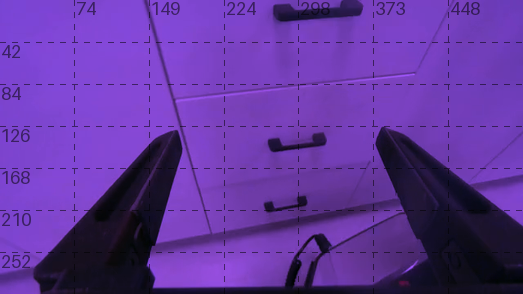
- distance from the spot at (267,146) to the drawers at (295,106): 9.8 centimetres
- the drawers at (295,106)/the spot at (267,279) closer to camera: The drawers at (295,106)
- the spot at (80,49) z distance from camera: 30.2 centimetres
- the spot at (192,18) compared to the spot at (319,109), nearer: The spot at (192,18)
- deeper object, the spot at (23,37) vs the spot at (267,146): The spot at (267,146)
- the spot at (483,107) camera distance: 55.3 centimetres
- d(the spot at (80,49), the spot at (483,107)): 71.7 centimetres
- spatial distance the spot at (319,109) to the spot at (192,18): 25.2 centimetres
